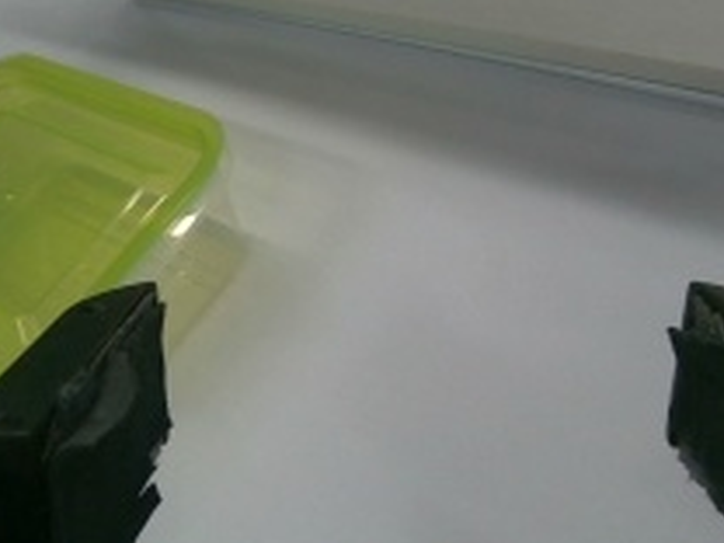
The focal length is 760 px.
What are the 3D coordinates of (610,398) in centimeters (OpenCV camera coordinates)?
(6.4, 3.3, 19.5)

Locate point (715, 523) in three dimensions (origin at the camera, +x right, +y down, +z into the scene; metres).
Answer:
(0.080, 0.057, 0.169)

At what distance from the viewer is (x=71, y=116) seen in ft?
0.888

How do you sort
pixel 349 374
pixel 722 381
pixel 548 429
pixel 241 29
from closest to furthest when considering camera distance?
1. pixel 722 381
2. pixel 548 429
3. pixel 349 374
4. pixel 241 29

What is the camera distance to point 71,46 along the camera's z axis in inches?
16.12

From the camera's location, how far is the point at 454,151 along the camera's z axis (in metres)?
0.266

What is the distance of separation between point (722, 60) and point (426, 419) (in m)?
0.138

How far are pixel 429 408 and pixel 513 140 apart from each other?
0.101 metres

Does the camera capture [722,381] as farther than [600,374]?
No

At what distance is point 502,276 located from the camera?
22.8 cm

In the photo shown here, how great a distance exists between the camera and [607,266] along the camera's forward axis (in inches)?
8.58

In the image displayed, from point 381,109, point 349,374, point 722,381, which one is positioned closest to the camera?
point 722,381

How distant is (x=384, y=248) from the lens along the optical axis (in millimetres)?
250

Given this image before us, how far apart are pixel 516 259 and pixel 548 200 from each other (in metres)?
0.024

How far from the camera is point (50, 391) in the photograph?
0.072 m

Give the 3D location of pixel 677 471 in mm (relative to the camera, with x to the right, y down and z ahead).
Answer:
(75, 47, 179)

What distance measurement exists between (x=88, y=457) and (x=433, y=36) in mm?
250

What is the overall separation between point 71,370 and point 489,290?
16.5 cm

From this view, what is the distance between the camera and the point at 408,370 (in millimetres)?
220

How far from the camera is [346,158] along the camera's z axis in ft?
0.926

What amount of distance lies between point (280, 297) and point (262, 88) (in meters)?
0.115

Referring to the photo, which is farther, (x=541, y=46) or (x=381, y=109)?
(x=381, y=109)

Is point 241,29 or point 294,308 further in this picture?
point 241,29
